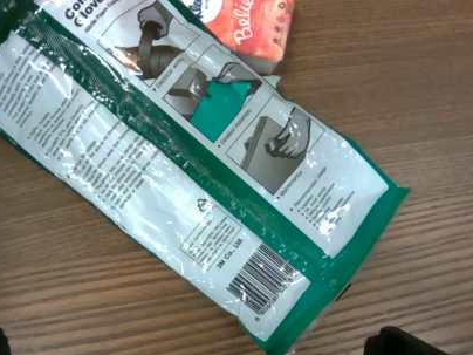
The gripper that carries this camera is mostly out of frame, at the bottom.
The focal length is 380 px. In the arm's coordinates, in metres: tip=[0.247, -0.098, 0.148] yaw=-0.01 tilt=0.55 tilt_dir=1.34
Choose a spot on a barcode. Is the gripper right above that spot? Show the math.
Barcode: pixel (265, 277)
Where the gripper would land: (160, 280)
Error right in the image ≈ 0.062 m
Error up in the image ≈ 0.006 m
Image right, in the arm's axes = (cos(yaw), sin(yaw)) = (cos(-0.01), sin(-0.01)) = (1.000, -0.010)
Image up, in the arm's axes = (-sin(yaw), cos(yaw)) = (0.010, 1.000)
Move = error right × image right + error up × image up = 0.062 × (1.000, -0.010) + 0.006 × (0.010, 1.000) = (0.062, 0.005) m
Goal = tip + move = (0.247, -0.098) + (0.062, 0.005) = (0.309, -0.093) m
Distance to move = √(0.062² + 0.005²) = 0.062 m
Lined up (within 0.02 m)? 0.062 ≥ 0.02, so no
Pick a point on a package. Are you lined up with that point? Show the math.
Package: pixel (254, 198)
Where the gripper would land: (160, 280)
Error right in the image ≈ 0.052 m
Error up in the image ≈ 0.053 m
Image right, in the arm's axes = (cos(yaw), sin(yaw)) = (cos(-0.01), sin(-0.01)) = (1.000, -0.010)
Image up, in the arm's axes = (-sin(yaw), cos(yaw)) = (0.010, 1.000)
Move = error right × image right + error up × image up = 0.052 × (1.000, -0.010) + 0.053 × (0.010, 1.000) = (0.053, 0.052) m
Goal = tip + move = (0.247, -0.098) + (0.053, 0.052) = (0.300, -0.046) m
Distance to move = √(0.053² + 0.052²) = 0.074 m
Lined up (within 0.02 m)? 0.074 ≥ 0.02, so no
